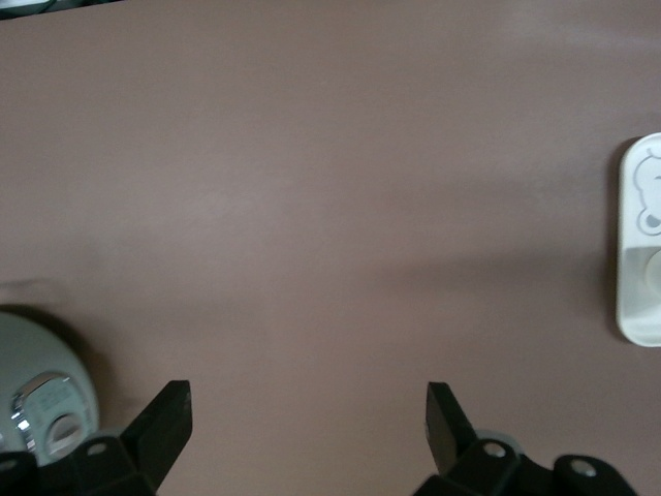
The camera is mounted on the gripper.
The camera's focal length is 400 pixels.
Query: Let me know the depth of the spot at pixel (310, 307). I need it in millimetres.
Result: Estimated at 455 millimeters.
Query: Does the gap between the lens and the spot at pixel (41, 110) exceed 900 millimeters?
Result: No.
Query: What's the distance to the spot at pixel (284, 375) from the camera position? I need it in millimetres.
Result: Its depth is about 467 millimeters.
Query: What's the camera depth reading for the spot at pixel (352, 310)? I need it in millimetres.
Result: The camera is 452 millimeters from the spot at pixel (352, 310).
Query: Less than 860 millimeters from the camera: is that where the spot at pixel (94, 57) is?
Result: Yes.
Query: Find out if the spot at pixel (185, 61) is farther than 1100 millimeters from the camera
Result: No.
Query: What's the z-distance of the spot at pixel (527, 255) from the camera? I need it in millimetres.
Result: I'd say 431 millimeters.
